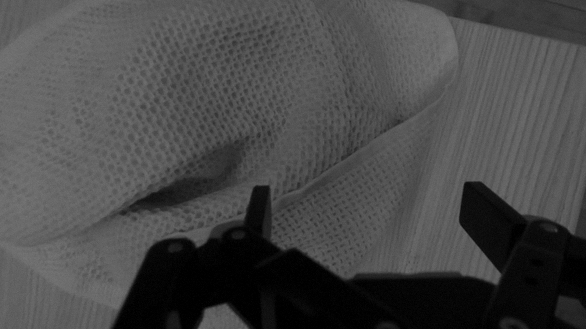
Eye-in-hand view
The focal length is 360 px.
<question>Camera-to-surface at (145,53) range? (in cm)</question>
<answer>It's about 20 centimetres away.</answer>
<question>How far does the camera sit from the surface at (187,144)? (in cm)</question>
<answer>Estimated at 20 centimetres.</answer>
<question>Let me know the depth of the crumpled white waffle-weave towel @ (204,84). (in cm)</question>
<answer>Depth: 21 centimetres.</answer>
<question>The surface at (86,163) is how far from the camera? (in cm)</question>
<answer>The surface at (86,163) sits about 20 centimetres away.</answer>
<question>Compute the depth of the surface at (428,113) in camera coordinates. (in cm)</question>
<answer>It's about 25 centimetres away.</answer>
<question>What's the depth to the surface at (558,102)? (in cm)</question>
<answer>It's 25 centimetres away.</answer>
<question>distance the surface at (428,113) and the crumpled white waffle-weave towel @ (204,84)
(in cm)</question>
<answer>Roughly 15 centimetres in a straight line.</answer>
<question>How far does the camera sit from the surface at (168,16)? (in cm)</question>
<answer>Depth: 21 centimetres.</answer>
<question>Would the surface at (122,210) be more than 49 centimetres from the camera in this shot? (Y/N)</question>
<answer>N.</answer>
